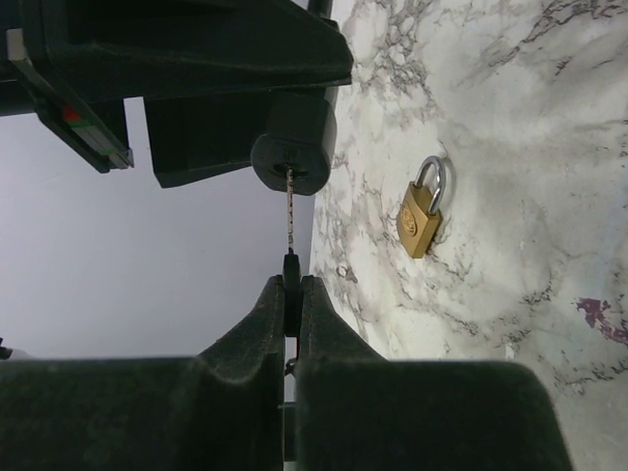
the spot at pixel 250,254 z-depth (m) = 0.696
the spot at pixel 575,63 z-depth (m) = 0.137
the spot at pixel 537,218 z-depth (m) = 0.153
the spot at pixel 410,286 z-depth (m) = 0.267
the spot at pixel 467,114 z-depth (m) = 0.204
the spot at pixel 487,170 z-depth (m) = 0.186
